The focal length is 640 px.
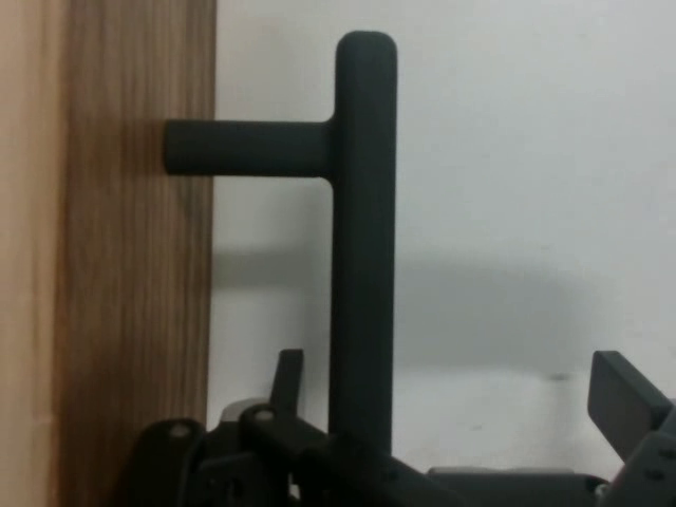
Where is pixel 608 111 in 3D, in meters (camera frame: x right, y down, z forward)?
(0.093, -0.049, 0.222)

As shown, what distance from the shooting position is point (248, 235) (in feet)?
0.738

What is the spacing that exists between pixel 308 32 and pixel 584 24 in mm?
95

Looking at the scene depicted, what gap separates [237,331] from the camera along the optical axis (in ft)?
0.736

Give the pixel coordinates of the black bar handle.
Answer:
(361, 243)

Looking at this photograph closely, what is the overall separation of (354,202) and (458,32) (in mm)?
116

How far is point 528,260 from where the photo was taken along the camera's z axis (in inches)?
8.72

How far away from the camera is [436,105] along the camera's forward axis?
223 mm

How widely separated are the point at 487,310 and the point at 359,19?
0.111 meters

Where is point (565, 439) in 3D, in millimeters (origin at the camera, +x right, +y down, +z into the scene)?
(77, 64, 220)

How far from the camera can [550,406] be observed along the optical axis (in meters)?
0.220

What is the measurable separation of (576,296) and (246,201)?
0.119 metres

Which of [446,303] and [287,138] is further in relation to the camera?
[446,303]

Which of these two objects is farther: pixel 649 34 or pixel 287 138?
pixel 649 34

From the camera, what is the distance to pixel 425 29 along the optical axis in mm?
224

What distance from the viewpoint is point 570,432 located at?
0.220 meters

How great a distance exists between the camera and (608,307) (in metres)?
0.220
